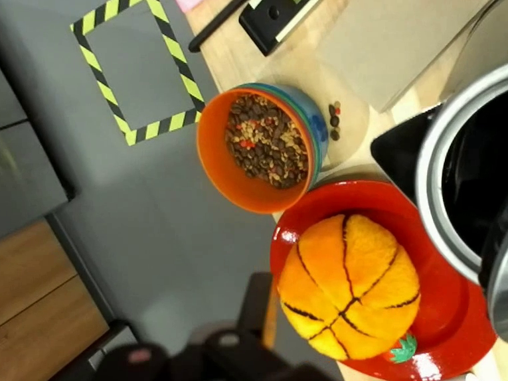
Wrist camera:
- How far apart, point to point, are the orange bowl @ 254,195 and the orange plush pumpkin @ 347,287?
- About 137mm.
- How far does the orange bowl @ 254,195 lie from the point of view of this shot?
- Maybe 493mm.
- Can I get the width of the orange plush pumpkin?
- 134mm or so.
